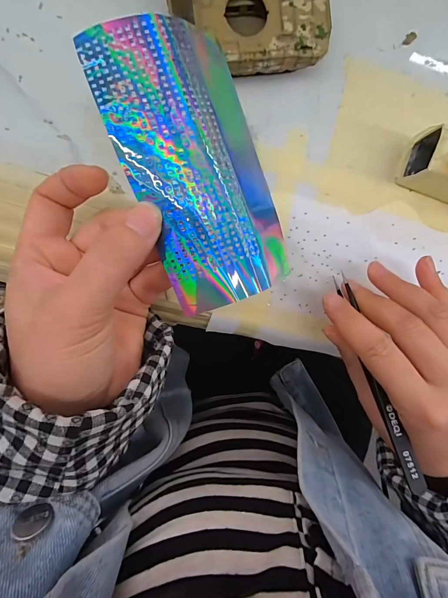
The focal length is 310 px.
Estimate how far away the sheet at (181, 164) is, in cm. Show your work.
Edges: (135, 15), (242, 300)
Physical size: about 14.5 cm
Size in pixels = sqrt((242 - 135)^2 + (300 - 15)^2) = 304 px
Distance = focal length * physical size / size in pixels = 310 * 14.5 / 304 = 14.8 cm
